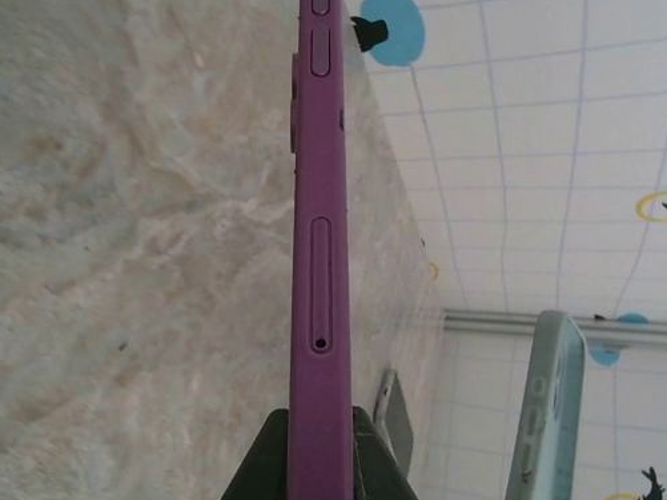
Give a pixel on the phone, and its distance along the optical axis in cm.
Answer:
[320,267], 8.0 cm

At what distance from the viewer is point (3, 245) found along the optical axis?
166mm

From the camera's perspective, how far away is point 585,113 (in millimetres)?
535

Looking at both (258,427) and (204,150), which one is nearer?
(204,150)

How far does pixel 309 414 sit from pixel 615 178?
25.11 inches

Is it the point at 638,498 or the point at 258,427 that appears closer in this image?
the point at 258,427

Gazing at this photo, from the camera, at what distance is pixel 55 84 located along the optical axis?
18.3 cm

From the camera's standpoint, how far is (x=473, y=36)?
48.3 cm

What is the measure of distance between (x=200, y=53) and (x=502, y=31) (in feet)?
1.04

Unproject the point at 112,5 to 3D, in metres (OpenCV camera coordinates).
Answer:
(-0.090, -0.099, 0.208)

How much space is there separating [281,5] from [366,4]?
15.5cm

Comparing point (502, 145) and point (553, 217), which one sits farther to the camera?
point (553, 217)

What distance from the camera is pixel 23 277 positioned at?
17.2cm

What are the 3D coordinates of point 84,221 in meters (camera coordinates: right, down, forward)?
(-0.096, -0.011, 0.197)

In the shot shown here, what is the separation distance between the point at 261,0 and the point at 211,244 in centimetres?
15.9

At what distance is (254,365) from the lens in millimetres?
321

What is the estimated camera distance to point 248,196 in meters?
0.31

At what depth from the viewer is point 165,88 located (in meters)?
0.24
